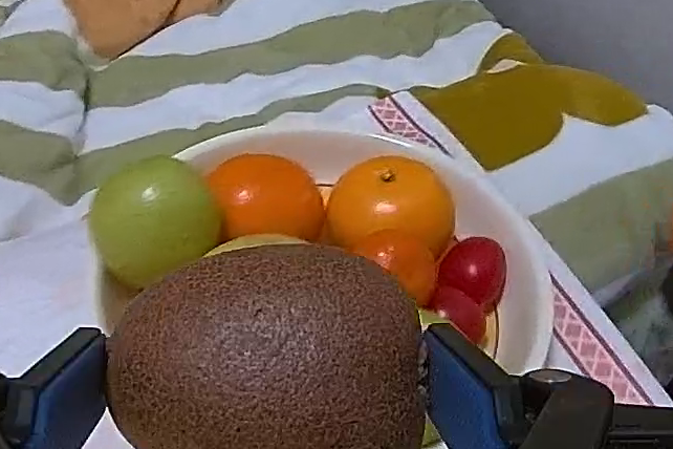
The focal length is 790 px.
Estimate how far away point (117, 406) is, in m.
0.137
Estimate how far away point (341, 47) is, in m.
0.843
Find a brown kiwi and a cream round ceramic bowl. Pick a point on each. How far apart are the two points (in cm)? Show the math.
Brown kiwi: pixel (262, 373), depth: about 12.8 cm
Cream round ceramic bowl: pixel (518, 330), depth: about 32.1 cm
Difference across the image: about 11.5 cm
Depth difference = 32.1 - 12.8 = 19.3 cm
Distance = sqrt(difference across the image^2 + depth difference^2) = sqrt(11.5^2 + 19.3^2) = 22.5 cm
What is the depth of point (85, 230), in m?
0.407
